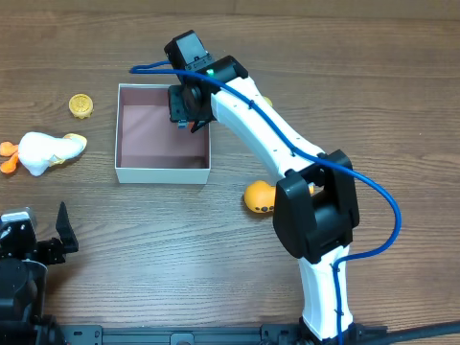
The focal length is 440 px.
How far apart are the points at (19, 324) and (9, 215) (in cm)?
23.0
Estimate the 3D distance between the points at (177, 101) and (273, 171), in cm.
31.1
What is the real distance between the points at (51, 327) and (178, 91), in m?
0.46
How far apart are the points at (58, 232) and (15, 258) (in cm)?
11.6
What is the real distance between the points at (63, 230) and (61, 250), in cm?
4.4
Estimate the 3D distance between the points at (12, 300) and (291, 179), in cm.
38.3
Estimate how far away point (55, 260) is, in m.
0.73
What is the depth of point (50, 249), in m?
0.70
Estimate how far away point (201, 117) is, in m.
0.81
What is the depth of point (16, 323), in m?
0.60
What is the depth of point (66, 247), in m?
0.74
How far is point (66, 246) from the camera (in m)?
0.74
